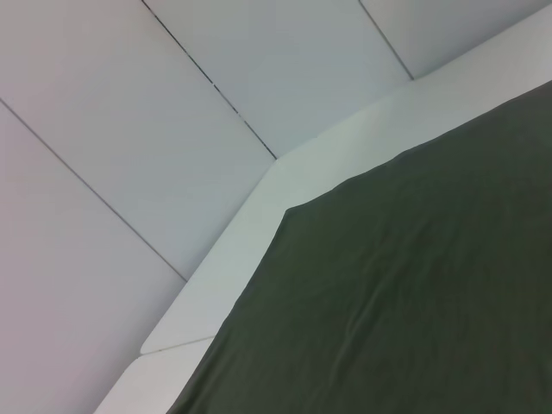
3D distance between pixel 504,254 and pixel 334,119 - 29.4 inches
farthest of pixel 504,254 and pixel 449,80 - pixel 449,80
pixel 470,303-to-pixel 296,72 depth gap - 26.5 inches
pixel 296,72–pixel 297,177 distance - 9.0 inches
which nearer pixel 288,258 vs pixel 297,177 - pixel 288,258
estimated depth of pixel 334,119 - 45.1 inches
